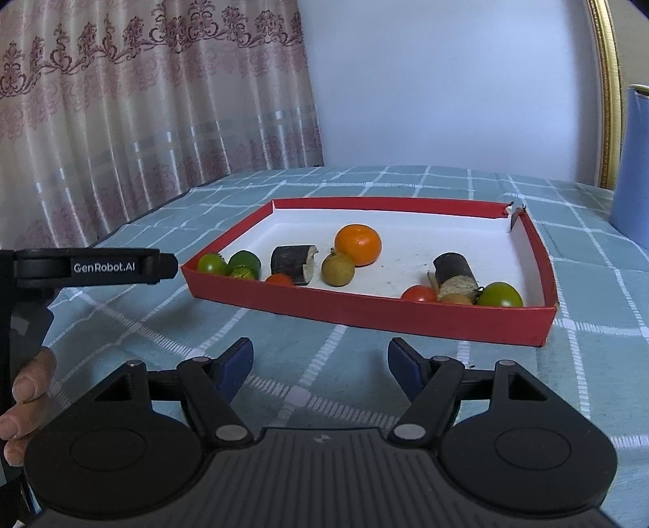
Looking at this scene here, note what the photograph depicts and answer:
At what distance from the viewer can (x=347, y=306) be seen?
0.667 ft

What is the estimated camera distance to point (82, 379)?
7.10 inches

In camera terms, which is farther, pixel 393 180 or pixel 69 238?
pixel 69 238

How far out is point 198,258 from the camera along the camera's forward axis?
0.947 ft

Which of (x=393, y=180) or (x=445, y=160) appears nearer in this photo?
(x=393, y=180)

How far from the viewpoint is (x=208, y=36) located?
31.67 inches

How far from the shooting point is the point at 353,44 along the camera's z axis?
99.8cm

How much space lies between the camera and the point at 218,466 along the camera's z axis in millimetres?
45

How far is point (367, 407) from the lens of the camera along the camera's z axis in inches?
6.25

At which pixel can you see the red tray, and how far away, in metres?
(365,313), 0.202 metres

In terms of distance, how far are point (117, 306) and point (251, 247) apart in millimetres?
177

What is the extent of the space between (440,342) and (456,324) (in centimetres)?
1.9

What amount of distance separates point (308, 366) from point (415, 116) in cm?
111.9

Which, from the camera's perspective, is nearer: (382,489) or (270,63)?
(382,489)

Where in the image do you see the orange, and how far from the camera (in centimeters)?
[357,245], 27.2 centimeters

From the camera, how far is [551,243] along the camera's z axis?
275mm

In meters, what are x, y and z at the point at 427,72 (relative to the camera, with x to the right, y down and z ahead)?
(0.392, -0.730, 0.894)

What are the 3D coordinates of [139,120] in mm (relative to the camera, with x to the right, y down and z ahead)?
(-626, -520, 818)

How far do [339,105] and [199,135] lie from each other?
615mm
